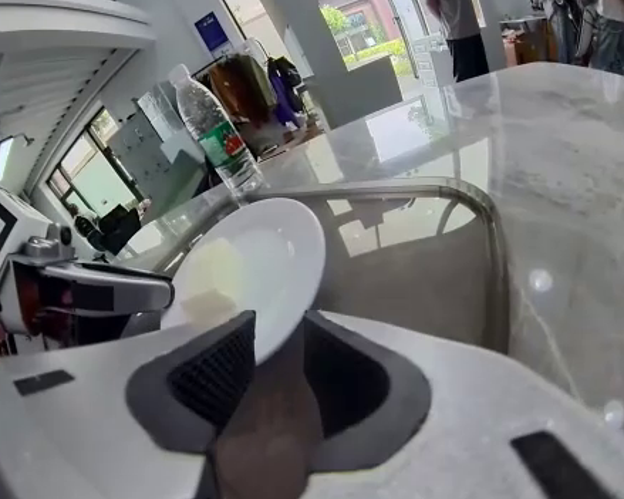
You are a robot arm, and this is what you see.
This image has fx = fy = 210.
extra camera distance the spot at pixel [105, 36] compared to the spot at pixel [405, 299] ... 0.73 m
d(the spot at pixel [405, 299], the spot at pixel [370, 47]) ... 4.05 m
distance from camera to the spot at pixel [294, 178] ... 0.31 m
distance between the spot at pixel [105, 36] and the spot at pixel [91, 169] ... 3.16 m
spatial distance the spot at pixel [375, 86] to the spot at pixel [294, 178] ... 1.51 m
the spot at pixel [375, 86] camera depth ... 1.26 m
